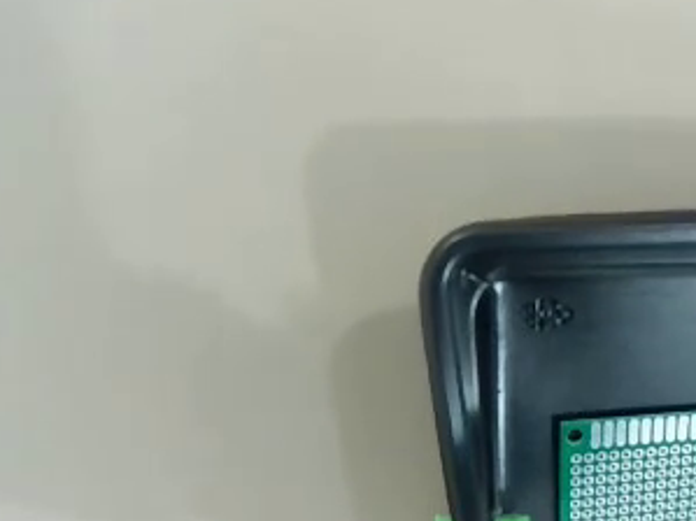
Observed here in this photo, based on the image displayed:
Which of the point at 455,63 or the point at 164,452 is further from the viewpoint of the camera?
the point at 164,452

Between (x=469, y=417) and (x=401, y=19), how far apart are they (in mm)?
69

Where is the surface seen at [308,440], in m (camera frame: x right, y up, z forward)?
(-0.008, -0.035, 0.160)

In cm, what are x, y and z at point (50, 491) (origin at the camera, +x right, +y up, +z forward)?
(-6.5, -4.8, 16.7)

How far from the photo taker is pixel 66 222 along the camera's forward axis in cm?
15.4

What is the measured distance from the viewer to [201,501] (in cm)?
16.5

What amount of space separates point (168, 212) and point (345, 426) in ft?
0.172

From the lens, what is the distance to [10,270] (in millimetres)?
157

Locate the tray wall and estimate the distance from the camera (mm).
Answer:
(466, 417), 118 mm

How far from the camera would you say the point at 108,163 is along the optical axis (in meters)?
0.151

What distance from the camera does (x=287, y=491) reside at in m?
0.163

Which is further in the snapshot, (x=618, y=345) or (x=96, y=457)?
(x=96, y=457)

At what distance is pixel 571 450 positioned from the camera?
144mm

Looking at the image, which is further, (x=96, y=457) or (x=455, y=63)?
(x=96, y=457)

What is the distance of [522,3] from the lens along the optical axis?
5.49 inches

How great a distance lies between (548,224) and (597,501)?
0.063 meters

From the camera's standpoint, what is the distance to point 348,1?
14.2 centimetres

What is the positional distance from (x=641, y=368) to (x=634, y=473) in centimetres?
2.1
